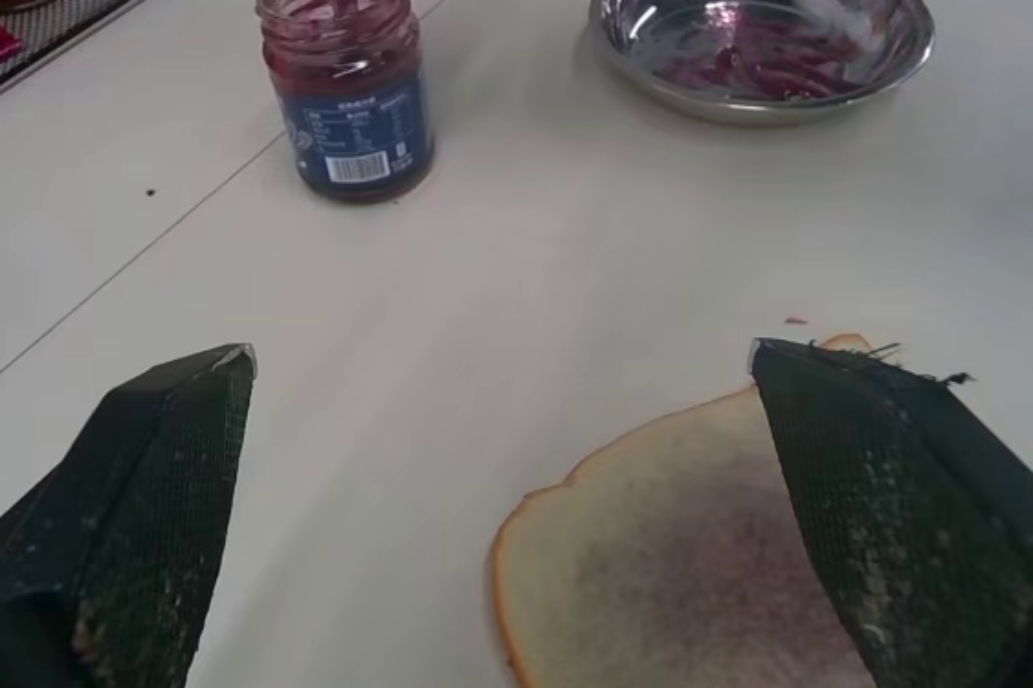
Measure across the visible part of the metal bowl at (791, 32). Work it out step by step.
Physical size: about 13.6 cm
Edges: (595, 32), (934, 32)
Size in the image = 934 - 595 = 339 px
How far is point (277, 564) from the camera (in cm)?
20.0
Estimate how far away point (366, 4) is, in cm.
24.5
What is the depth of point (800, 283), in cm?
24.3
